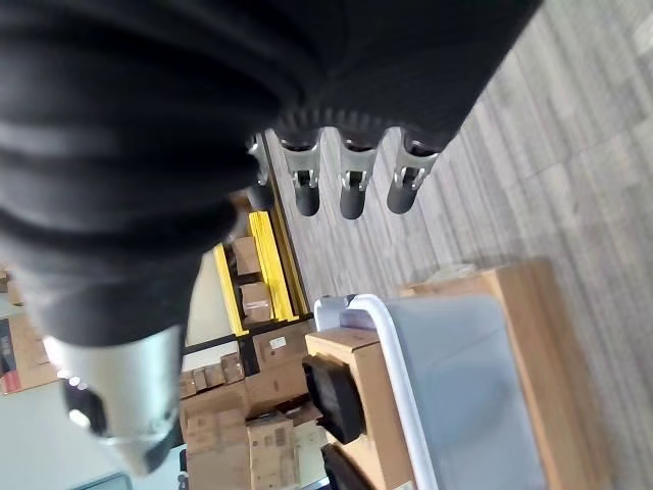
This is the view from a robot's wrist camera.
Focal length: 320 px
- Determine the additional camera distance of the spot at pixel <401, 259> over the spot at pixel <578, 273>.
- 598mm
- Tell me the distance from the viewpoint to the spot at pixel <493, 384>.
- 685mm
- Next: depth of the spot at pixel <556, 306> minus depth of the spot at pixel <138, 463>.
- 653mm
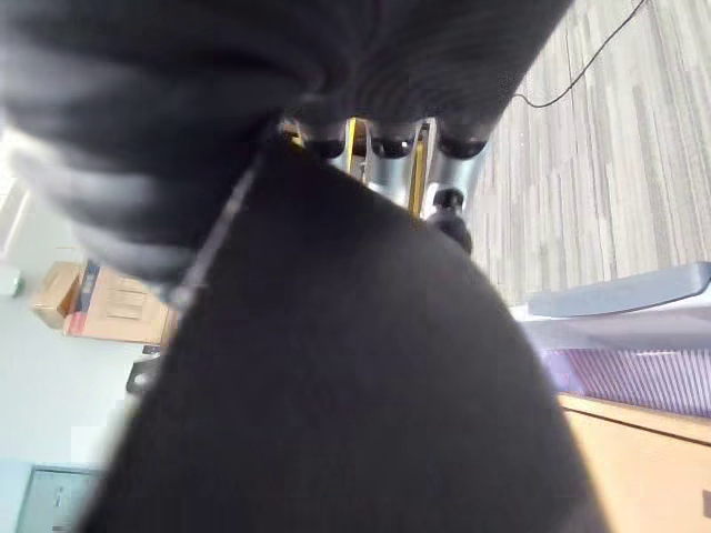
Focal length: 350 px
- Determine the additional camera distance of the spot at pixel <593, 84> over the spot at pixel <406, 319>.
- 963mm
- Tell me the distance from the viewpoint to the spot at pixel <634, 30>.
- 905mm
